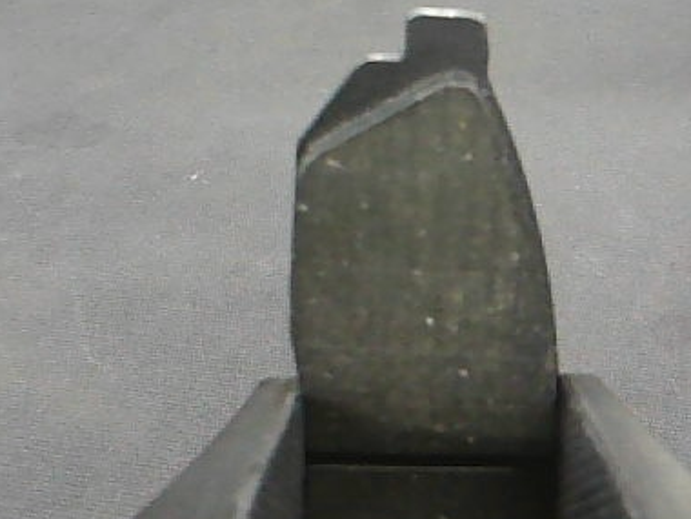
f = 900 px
pixel (228, 488) distance to camera (cm):
9.4
true distance pixel (228, 488) to pixel (446, 441) (cm):
3.6
range to pixel (446, 228) (cm):
11.7
estimated depth of pixel (446, 441) (cm):
12.0
range to pixel (466, 448) (cm):
12.0
camera-to-pixel (502, 432) distance (cm):
11.9
pixel (519, 476) camera depth (cm):
12.0
pixel (553, 494) depth from viewpoint (cm):
12.0
